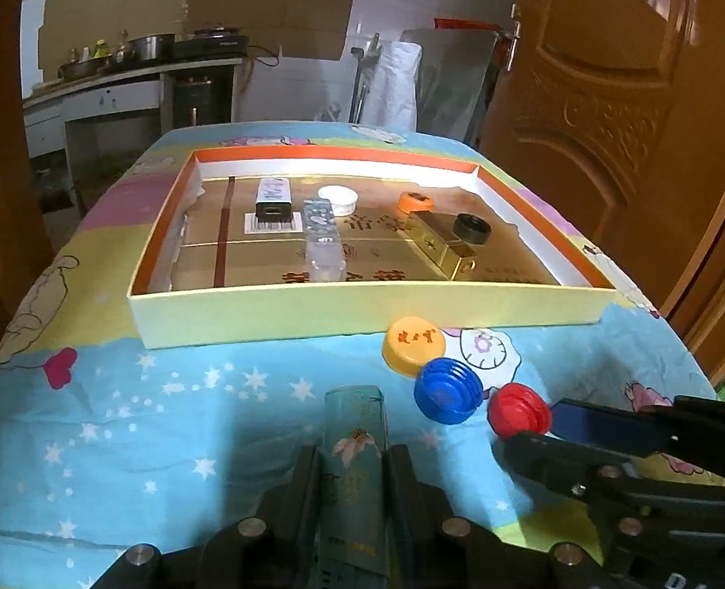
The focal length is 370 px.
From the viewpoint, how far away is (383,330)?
188mm

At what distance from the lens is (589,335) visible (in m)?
0.224

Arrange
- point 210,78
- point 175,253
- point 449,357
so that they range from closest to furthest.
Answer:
point 449,357
point 175,253
point 210,78

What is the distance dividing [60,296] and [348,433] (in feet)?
0.641

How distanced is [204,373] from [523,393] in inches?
5.80

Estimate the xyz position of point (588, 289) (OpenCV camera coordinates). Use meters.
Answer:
(0.146, -0.009, 0.209)

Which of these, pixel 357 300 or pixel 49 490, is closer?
pixel 49 490

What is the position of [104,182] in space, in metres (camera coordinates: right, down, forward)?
(-1.219, -0.602, 1.417)

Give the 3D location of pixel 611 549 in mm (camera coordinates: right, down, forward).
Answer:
(68, 64, 64)

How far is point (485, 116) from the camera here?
1104mm

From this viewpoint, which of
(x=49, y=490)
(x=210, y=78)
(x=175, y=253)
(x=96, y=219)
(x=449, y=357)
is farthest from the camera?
(x=210, y=78)

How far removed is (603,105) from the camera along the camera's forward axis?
596mm

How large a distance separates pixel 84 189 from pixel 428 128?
166.7 centimetres

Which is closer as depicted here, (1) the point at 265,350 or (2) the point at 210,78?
(1) the point at 265,350

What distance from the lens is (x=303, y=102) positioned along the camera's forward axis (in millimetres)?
1851

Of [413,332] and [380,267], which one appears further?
[380,267]

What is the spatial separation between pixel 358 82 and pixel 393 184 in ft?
5.914

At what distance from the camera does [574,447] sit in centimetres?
10.8

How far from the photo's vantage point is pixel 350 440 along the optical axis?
0.116 m

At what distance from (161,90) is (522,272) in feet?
5.339

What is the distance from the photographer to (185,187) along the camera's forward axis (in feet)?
0.869

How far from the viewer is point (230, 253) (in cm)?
22.3

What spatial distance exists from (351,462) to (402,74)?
4.856 ft
